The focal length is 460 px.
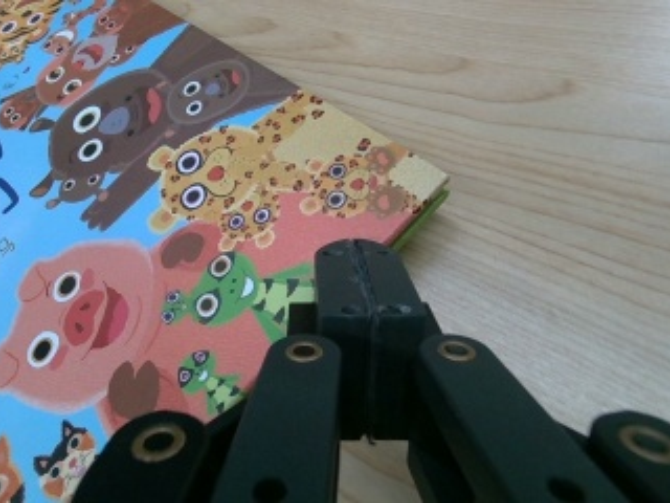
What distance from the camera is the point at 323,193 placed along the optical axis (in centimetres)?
11.3

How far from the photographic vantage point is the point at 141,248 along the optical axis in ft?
0.409

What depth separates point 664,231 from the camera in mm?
118

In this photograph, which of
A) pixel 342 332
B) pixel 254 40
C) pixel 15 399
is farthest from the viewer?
pixel 254 40

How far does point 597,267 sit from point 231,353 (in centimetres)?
9.4

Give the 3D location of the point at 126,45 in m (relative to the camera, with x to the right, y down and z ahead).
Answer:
(-0.090, -0.089, 0.191)

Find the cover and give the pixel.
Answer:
[82, 210]

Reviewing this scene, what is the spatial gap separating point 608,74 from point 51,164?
19.1 centimetres

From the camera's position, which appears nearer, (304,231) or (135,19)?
(304,231)

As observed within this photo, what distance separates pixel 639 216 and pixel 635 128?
0.094 ft

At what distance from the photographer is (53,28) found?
0.695ft

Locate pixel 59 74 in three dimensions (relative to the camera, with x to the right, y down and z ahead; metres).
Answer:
(-0.122, -0.078, 0.194)

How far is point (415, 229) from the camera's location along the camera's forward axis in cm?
12.7

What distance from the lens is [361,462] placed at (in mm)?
111

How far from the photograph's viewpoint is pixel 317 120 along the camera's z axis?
129mm

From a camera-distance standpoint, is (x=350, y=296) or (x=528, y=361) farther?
(x=528, y=361)

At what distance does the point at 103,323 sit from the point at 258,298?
0.171 feet

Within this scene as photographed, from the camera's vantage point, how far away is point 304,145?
0.410ft
